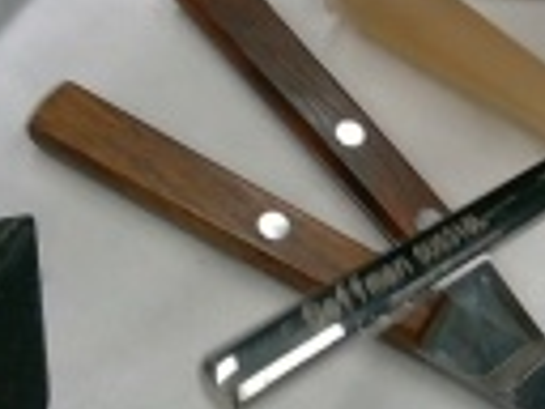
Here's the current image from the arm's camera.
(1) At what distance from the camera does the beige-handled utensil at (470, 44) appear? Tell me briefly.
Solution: Close to 20.3 centimetres.
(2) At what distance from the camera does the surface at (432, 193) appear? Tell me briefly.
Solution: Close to 19.2 centimetres.
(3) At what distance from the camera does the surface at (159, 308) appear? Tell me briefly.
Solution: Close to 19.1 centimetres.
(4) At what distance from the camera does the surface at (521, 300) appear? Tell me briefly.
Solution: Close to 18.9 centimetres.
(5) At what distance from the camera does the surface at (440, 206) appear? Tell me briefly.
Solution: Close to 19.1 centimetres.
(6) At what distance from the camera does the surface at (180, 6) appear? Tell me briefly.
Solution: Close to 23.0 centimetres.
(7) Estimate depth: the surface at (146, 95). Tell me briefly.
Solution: Estimated at 21.7 centimetres.
